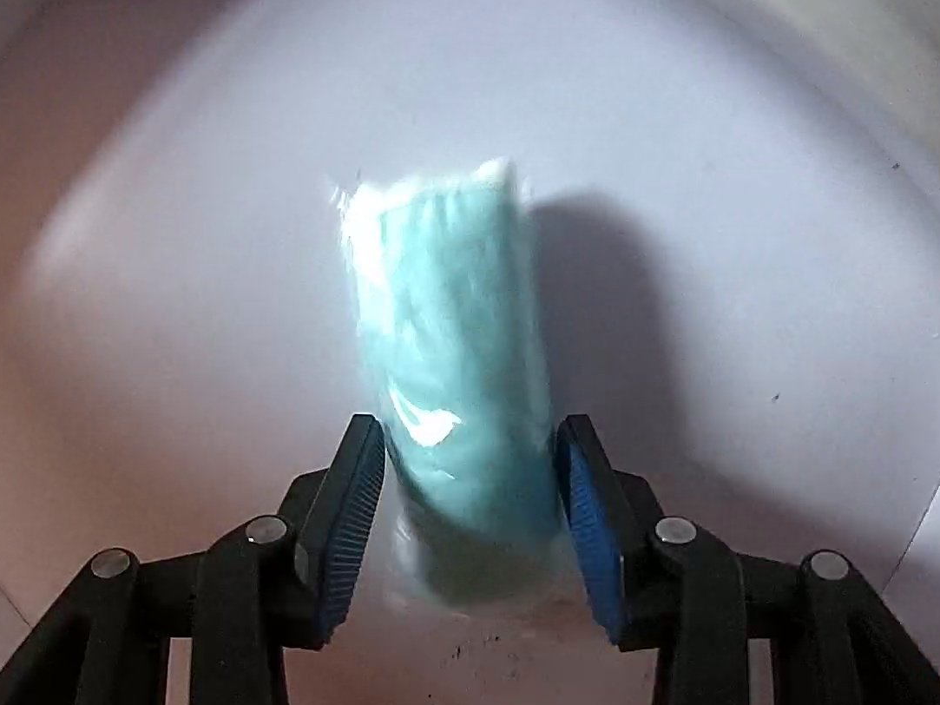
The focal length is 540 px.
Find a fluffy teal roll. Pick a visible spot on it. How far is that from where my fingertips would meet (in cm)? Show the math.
Where the fingertips would meet: pixel (473, 424), depth: about 12.9 cm
Fluffy teal roll: pixel (438, 254), depth: about 10.6 cm
Ahead = object depth - fingertip depth = 10.6 - 12.9 = -2.3 cm
Right of the fingertips: about -0.7 cm
Down from the fingertips: about -4.1 cm
Distance = sqrt(ahead^2 + right^2 + down^2) = sqrt((-2.3)^2 + (-0.7)^2 + (-4.1)^2) = 4.8 cm
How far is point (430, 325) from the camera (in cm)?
10.5
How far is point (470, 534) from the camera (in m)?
0.104
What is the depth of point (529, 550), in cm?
10.5
